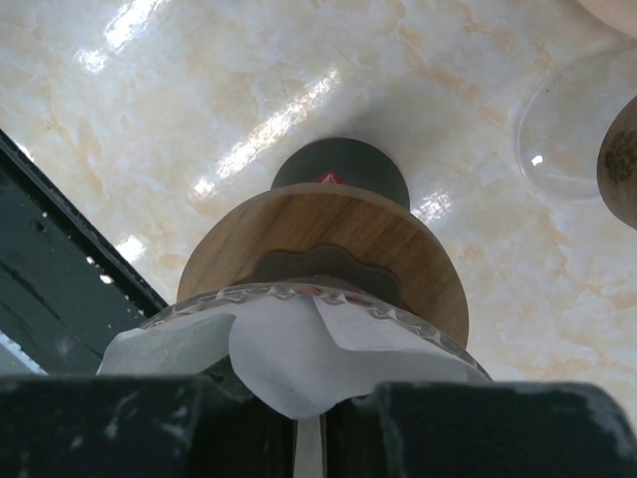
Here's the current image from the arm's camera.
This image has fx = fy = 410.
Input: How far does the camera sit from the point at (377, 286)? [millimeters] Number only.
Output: 126
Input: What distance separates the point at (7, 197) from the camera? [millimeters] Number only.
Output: 290
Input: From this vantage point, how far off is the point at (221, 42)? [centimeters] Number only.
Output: 24.0
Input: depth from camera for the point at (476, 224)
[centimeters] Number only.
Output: 26.6
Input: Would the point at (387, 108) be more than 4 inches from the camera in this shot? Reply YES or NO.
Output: YES.
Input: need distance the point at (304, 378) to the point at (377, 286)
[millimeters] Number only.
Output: 64
